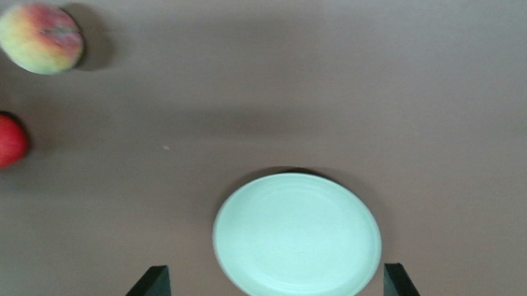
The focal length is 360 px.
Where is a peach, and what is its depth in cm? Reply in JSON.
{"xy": [40, 35], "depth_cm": 37.4}
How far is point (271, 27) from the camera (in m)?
0.41
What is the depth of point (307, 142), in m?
0.46
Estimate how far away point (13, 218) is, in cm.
54.8
